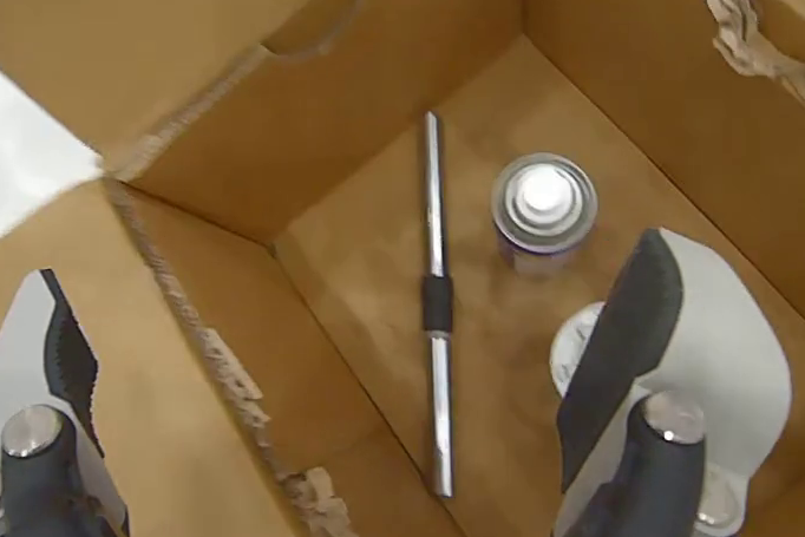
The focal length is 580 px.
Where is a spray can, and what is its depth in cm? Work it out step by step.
Position in the image: (542, 209)
Opposite edges: (492, 213), (595, 213)
Span in the image = 595 - 492 = 103 px
Physical span ~ 4.5 cm
Distance from the camera = focal length * physical span / span in the image = 580 * 4.5 / 103 = 25.3 cm
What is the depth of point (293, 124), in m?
0.301
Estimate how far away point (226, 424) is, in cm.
21.1
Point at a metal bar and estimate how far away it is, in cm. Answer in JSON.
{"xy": [437, 310], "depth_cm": 33.1}
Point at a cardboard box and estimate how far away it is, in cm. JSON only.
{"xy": [689, 86], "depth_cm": 24.4}
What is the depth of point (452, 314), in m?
0.335
